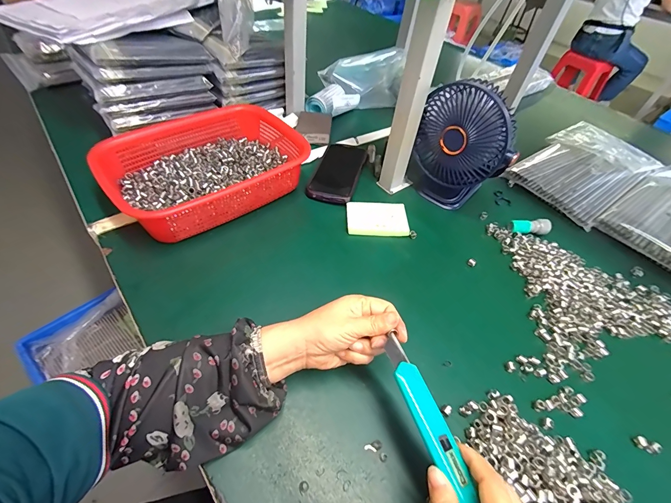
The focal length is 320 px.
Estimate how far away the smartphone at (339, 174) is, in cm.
58.0
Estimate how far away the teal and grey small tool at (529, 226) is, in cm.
52.2
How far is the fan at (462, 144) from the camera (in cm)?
50.7
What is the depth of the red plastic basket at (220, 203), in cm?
51.2
